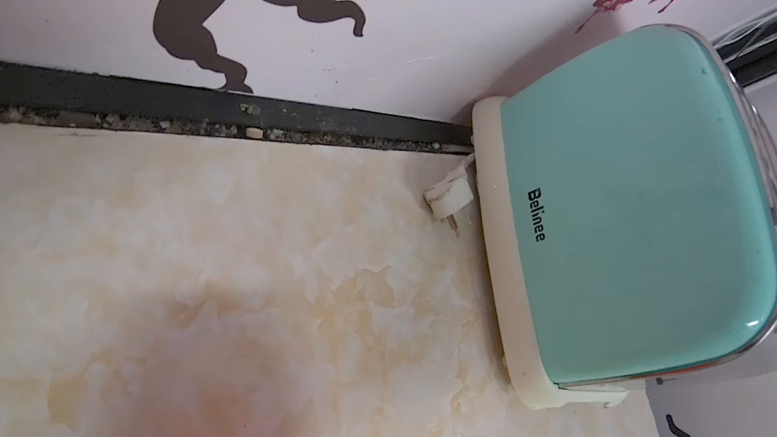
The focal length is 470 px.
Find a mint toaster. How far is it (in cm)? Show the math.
Position in the image: (632, 212)
Endpoints: (601, 43), (675, 377)
Size in pixels = √((675 − 601)² + (377 − 43)²) = 342 px
True size ≈ 24.7 cm
Distance = focal length × true size / size in pixels = 470 × 24.7 / 342 = 33.9 cm
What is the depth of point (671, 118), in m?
0.33
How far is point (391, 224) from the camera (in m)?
0.36
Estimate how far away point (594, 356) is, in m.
0.35
